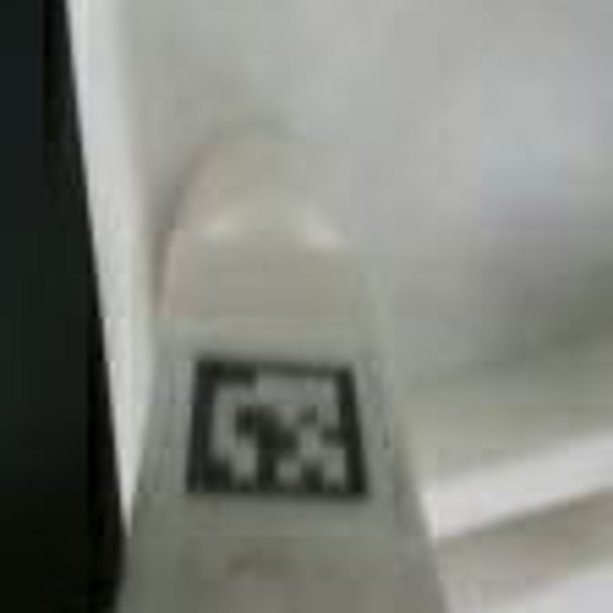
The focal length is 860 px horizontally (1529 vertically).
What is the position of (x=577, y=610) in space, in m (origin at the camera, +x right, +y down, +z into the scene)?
(0.054, 0.034, 0.169)

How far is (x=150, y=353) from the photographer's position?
0.487ft

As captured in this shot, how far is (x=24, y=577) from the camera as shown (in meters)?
0.181

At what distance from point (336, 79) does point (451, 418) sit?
4.6 centimetres

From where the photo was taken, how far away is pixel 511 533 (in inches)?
6.52

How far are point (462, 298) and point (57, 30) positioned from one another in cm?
8.5

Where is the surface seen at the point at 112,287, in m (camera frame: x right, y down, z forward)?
(-0.031, -0.002, 0.144)

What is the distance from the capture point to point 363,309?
0.133 m

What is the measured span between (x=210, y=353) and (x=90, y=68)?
33 mm

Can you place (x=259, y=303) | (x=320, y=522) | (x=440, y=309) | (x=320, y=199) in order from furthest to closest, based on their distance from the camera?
1. (x=440, y=309)
2. (x=320, y=199)
3. (x=259, y=303)
4. (x=320, y=522)

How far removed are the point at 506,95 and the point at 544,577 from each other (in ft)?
0.182

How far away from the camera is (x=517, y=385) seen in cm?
18.2

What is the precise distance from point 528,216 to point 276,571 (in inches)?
4.10

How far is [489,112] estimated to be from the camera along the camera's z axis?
0.175m

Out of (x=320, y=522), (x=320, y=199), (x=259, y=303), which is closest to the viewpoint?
(x=320, y=522)

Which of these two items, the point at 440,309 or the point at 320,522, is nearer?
the point at 320,522

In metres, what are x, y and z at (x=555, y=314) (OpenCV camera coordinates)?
(0.055, 0.001, 0.187)

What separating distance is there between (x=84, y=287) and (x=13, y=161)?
18 mm

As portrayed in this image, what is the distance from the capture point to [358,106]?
6.73 inches

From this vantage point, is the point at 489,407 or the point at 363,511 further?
the point at 489,407

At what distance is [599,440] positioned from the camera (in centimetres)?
16.7

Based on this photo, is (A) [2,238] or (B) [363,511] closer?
(B) [363,511]

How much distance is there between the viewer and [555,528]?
16.7cm
